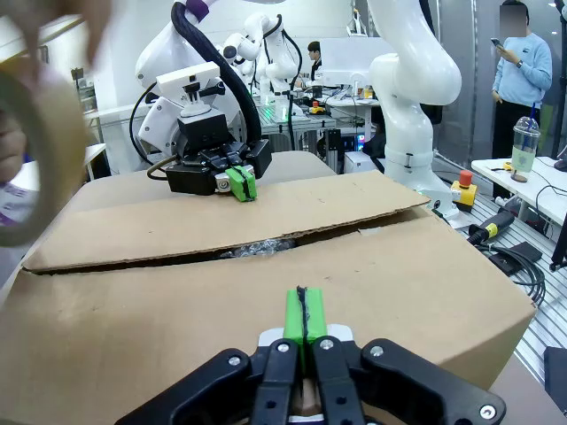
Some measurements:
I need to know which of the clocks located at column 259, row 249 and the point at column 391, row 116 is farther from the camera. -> Looks like the point at column 391, row 116.
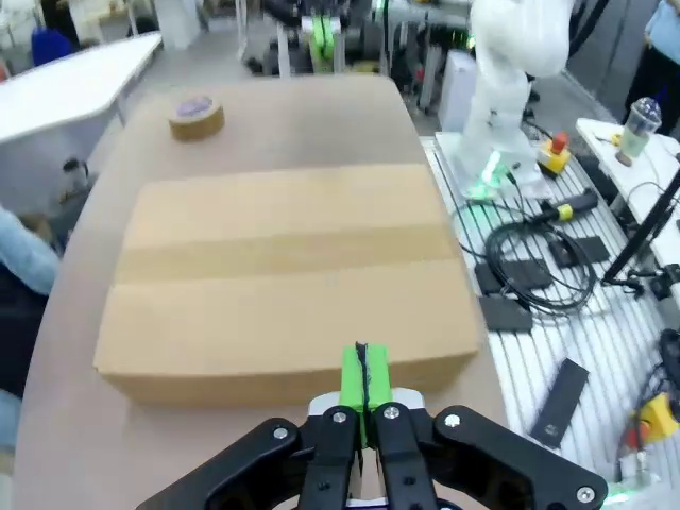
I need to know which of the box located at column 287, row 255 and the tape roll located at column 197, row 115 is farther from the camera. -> Looks like the tape roll.
